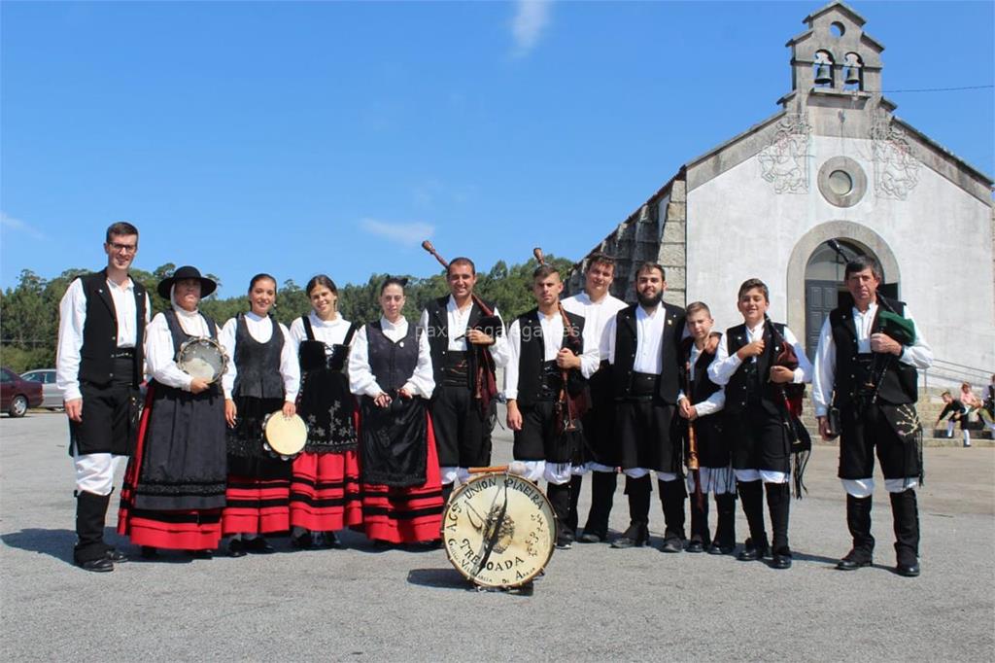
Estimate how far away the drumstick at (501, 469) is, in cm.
563.7
